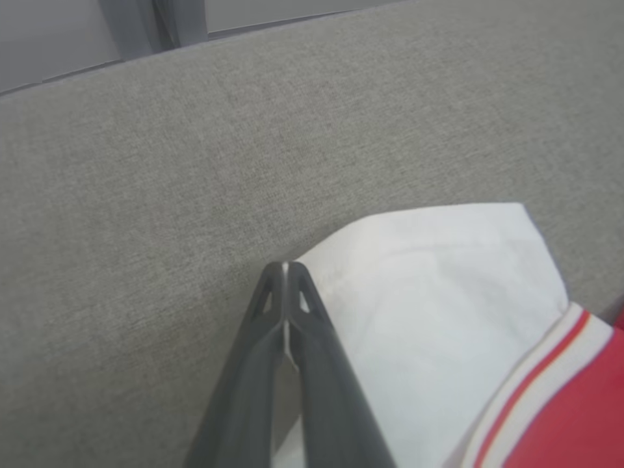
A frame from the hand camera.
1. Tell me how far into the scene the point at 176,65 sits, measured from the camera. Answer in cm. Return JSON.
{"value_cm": 14.0}
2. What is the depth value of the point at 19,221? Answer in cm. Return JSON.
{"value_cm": 9.7}
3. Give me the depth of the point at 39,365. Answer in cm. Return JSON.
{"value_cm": 8.7}
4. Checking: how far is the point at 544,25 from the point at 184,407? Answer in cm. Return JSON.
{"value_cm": 35.2}
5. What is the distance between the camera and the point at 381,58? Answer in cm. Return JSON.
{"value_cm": 17.7}
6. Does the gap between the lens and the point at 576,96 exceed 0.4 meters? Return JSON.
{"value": false}
